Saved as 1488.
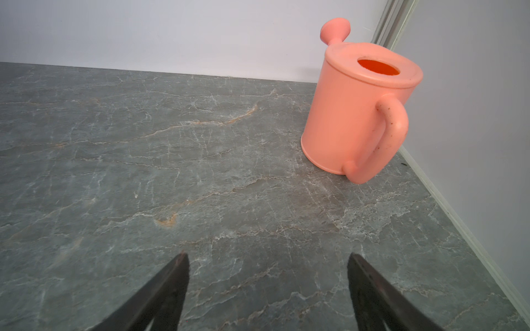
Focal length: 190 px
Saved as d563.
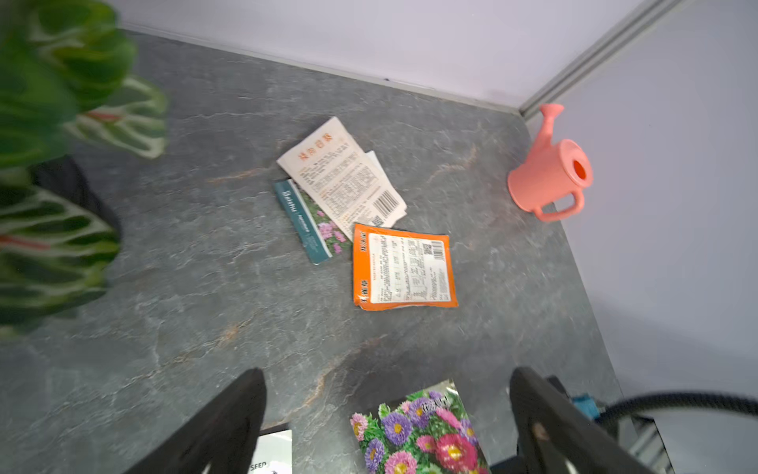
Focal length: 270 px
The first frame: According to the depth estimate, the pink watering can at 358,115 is 188 mm from the camera.
